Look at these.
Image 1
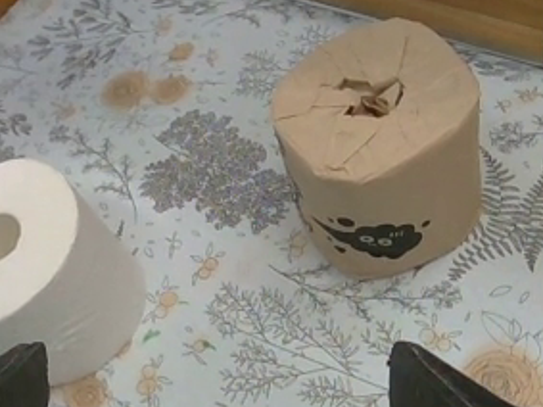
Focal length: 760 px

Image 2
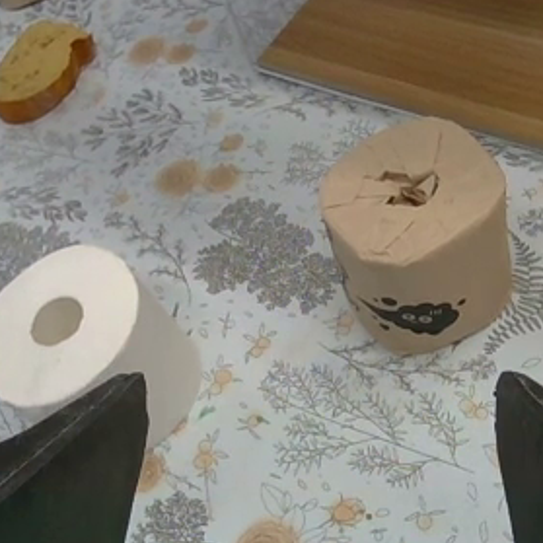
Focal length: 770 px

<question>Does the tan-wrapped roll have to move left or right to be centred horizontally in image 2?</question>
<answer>left</answer>
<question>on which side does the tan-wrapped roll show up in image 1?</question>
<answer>right</answer>
